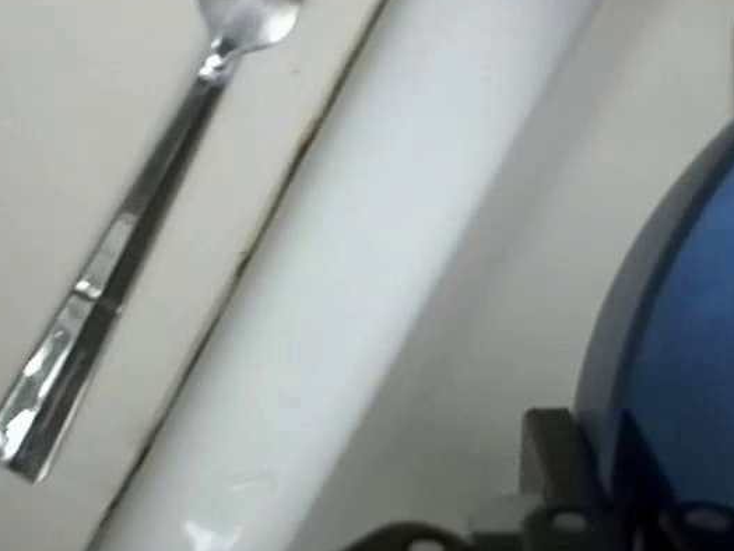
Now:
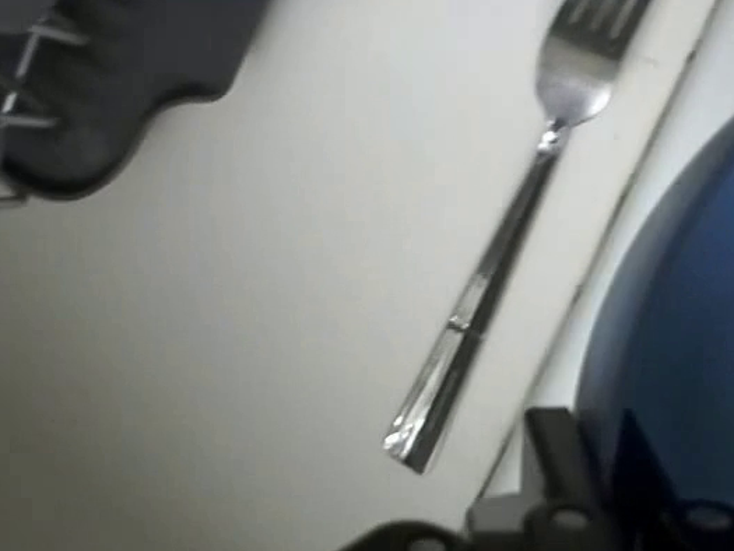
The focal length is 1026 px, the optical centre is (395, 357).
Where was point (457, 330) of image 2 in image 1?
[85, 300]
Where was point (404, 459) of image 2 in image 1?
[10, 463]
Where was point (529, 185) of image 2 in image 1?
[184, 120]
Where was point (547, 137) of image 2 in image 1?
[210, 62]
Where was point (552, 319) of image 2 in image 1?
[211, 292]
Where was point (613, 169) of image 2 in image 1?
[292, 112]
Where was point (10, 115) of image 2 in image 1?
out of view
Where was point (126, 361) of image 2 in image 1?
out of view
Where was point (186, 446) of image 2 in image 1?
out of view
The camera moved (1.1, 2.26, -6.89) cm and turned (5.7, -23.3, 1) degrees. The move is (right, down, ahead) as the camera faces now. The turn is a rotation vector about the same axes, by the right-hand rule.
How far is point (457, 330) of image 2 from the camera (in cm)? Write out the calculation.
In image 1: (85, 300)
Lens distortion: small
Without the rotation = (85, 300) rotated by (-5.7, 23.3, -1) degrees = (512, 405)
Disparity in y = 405 - 330 = 75 px
Pixels from centre = 405 - 357 = 48 px
Depth = (focal length * move down - pixels from centre * move ahead) / disparity = (1026 * 2.26 - 48 * (-6.89)) / 75 = (2318.76 - (-330.72)) / 75 = 2649.48 / 75 = 35.3 cm
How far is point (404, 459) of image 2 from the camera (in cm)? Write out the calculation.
In image 1: (10, 463)
Lens distortion: small
Without the rotation = (10, 463) rotated by (-5.7, 23.3, -1) degrees = (445, 562)
Disparity in y = 562 - 459 = 103 px
Pixels from centre = 562 - 357 = 205 px
Depth = (focal length * move down - pixels from centre * move ahead) / disparity = (1026 * 2.26 - 205 * (-6.89)) / 103 = (2318.76 - (-1412.45)) / 103 = 3731.21 / 103 = 36.2 cm
